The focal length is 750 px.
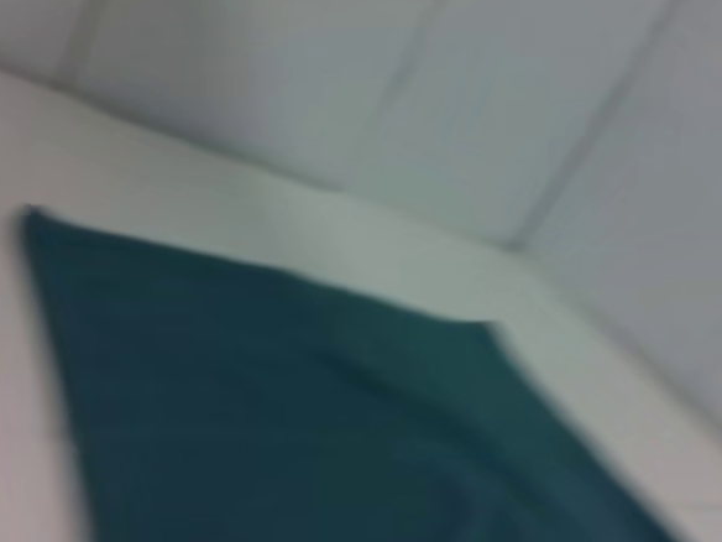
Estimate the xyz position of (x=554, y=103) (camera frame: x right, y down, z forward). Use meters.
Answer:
(0.297, -0.258, 1.179)

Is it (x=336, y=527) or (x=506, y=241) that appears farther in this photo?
(x=506, y=241)

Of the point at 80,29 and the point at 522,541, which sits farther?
the point at 80,29

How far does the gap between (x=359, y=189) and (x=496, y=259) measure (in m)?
0.24

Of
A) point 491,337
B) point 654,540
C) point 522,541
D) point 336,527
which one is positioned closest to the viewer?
point 336,527

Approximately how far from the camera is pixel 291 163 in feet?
3.34

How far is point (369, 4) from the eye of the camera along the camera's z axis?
3.140 ft

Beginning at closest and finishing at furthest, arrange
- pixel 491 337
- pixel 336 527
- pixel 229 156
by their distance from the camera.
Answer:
pixel 336 527 → pixel 491 337 → pixel 229 156

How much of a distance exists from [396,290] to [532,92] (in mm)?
493

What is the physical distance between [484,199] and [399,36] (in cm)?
32.2

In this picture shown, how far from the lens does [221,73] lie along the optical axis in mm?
921

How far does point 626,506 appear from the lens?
0.62 m

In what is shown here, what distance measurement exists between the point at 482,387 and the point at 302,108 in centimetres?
47.7

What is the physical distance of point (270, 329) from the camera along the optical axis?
23.24 inches

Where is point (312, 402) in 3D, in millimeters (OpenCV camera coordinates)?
(-34, 92, 526)

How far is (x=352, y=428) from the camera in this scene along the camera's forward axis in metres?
0.52

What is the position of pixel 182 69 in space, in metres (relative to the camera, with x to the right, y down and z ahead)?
(-0.213, -0.240, 0.899)

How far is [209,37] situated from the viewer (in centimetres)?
89.3

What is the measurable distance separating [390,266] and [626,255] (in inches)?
19.10

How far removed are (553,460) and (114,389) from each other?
1.204 feet

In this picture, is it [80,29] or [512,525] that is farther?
[80,29]

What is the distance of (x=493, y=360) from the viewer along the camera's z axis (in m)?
0.76

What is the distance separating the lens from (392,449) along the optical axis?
0.52 m
